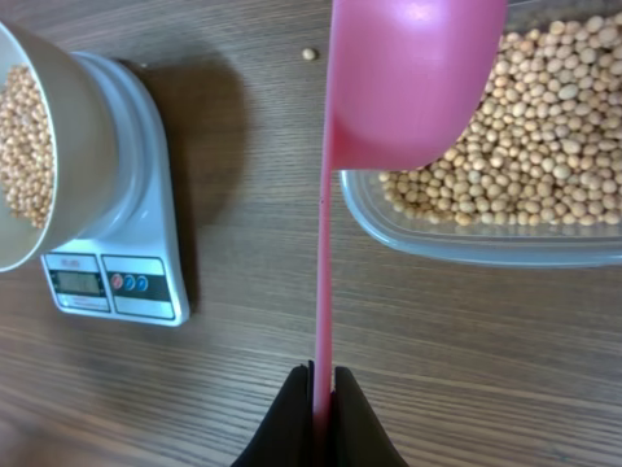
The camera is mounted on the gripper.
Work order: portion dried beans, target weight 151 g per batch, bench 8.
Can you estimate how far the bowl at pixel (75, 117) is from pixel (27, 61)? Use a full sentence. The actual distance between pixel (27, 61) and the bowl at pixel (75, 117) is close to 3.6cm.
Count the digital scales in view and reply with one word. One
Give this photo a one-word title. Scooping
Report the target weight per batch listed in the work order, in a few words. 151 g per batch
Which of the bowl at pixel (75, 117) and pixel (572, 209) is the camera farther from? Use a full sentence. Measured from the camera, the farther of the bowl at pixel (75, 117) and pixel (572, 209) is the bowl at pixel (75, 117).
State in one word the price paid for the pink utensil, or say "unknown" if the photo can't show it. Unknown
